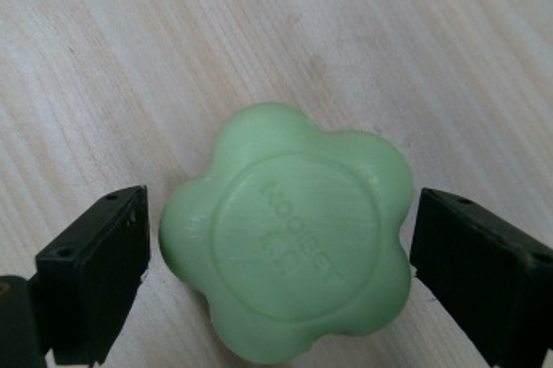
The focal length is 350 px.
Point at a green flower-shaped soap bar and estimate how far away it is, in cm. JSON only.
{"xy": [289, 234], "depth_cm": 7.9}
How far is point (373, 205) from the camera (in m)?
0.080
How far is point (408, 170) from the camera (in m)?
0.084
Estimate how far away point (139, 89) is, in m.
0.114
